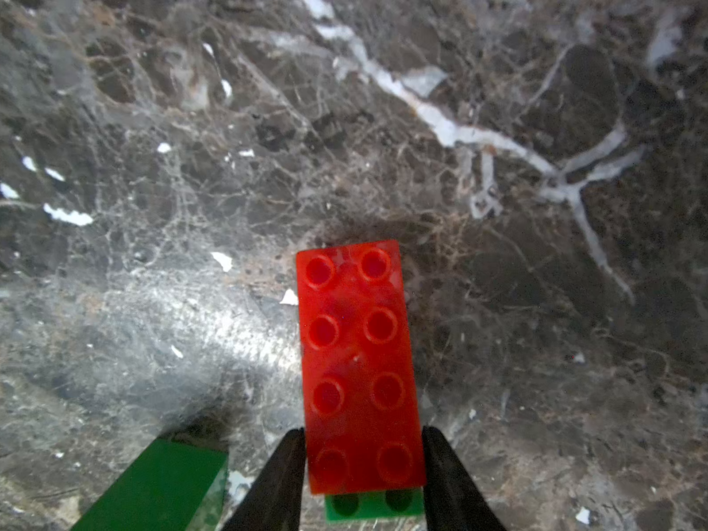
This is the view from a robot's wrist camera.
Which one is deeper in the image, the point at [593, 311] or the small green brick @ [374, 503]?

the point at [593, 311]

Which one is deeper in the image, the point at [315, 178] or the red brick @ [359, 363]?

the point at [315, 178]

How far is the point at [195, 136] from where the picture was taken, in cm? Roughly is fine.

10 centimeters

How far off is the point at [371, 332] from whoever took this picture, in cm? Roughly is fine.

8 centimeters

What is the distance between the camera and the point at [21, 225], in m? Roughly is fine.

0.11 meters

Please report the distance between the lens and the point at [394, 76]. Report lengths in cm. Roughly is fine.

10 centimeters

